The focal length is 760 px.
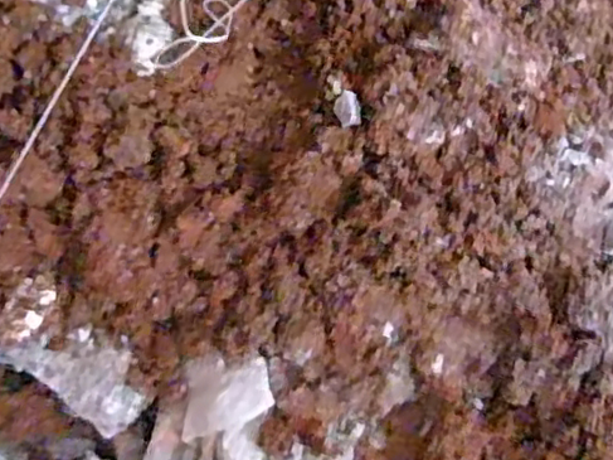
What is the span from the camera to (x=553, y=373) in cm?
36.8

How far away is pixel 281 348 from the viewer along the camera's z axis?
0.394 meters

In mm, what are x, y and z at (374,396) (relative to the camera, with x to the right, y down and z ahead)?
(34, 81, 394)

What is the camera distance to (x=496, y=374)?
1.236ft

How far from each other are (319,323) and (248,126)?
4.25 inches

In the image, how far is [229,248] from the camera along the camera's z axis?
0.396m

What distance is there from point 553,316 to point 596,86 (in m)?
0.126

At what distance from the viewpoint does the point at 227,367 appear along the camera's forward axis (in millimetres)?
388

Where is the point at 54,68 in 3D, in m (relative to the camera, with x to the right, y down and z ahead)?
(-0.136, -0.087, 0.402)

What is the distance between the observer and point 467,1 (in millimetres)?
378

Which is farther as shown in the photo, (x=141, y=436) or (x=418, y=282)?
(x=141, y=436)

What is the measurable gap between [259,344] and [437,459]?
0.328 feet

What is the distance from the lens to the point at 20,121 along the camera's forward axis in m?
0.399

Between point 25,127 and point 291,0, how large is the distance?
0.521 feet

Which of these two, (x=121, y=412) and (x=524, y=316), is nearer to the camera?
(x=524, y=316)

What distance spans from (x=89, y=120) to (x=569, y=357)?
265 millimetres

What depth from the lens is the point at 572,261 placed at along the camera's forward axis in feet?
1.236

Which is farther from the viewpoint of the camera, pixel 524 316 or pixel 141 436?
pixel 141 436

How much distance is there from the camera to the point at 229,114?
405 millimetres

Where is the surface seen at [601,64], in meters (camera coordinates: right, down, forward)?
(0.158, -0.089, 0.402)

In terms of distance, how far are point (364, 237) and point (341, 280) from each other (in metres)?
0.026
